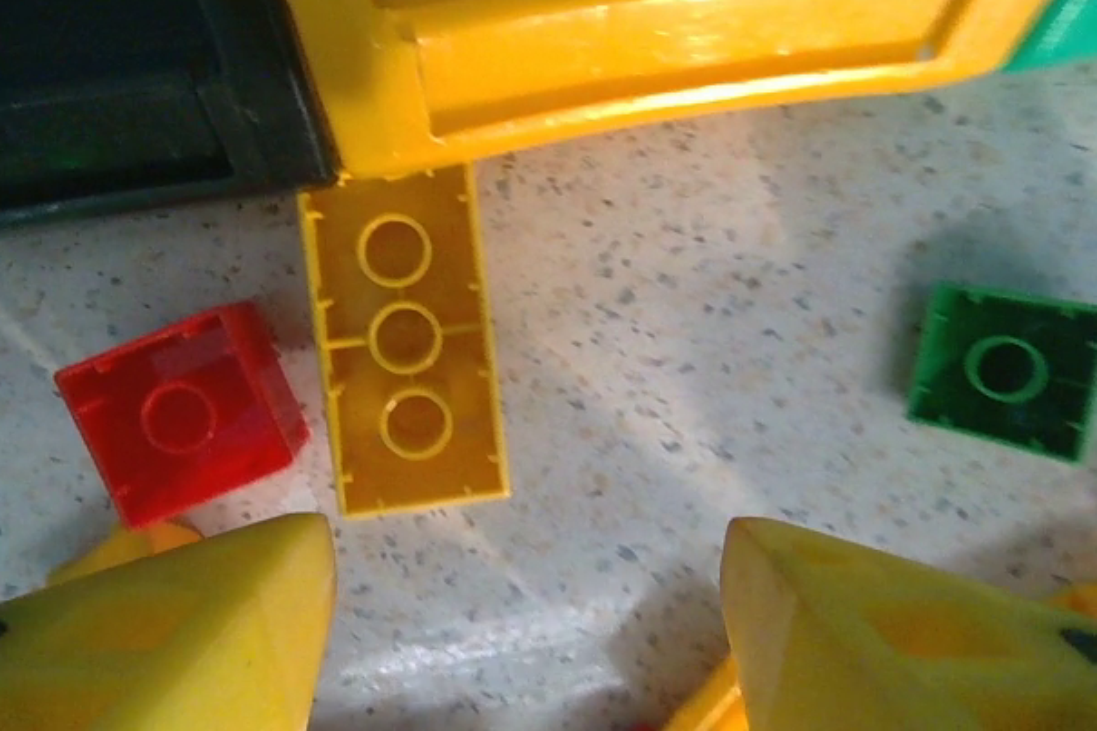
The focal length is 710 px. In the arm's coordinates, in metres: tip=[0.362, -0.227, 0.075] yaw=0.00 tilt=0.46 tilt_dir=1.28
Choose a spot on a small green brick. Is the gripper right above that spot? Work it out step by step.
Small green brick: pixel (1007, 367)
Going straight down, the gripper lands at: (498, 472)
Offset right in the picture ≈ 0.108 m
Offset up in the picture ≈ 0.017 m
Picture right, in the arm's axes = (cos(yaw), sin(yaw)) = (cos(0.00), sin(0.00)) = (1.000, 0.000)
Picture up, in the arm's axes = (-sin(yaw), cos(yaw)) = (0.000, 1.000)
Move = offset right * picture right + offset up * picture up = 0.108 * (1.000, 0.000) + 0.017 * (0.000, 1.000) = (0.108, 0.017) m
Goal = tip + move = (0.362, -0.227) + (0.108, 0.017) = (0.470, -0.210) m
Length of the move = sqrt(0.108^2 + 0.017^2) = 0.109 m
Lined up (within 0.02 m)? 0.109 >= 0.02, so no
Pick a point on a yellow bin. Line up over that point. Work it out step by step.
Yellow bin: pixel (490, 6)
Going straight down, the gripper lands at: (498, 472)
Offset right in the picture ≈ -0.003 m
Offset up in the picture ≈ 0.076 m
Picture right, in the arm's axes = (cos(yaw), sin(yaw)) = (cos(0.00), sin(0.00)) = (1.000, 0.000)
Picture up, in the arm's axes = (-sin(yaw), cos(yaw)) = (0.000, 1.000)
Move = offset right * picture right + offset up * picture up = -0.003 * (1.000, 0.000) + 0.076 * (0.000, 1.000) = (-0.003, 0.076) m
Goal = tip + move = (0.362, -0.227) + (-0.003, 0.076) = (0.359, -0.151) m
Length of the move = sqrt((-0.003)^2 + 0.076^2) = 0.076 m
Lined up to begin with (within 0.02 m)? 0.076 >= 0.02, so no
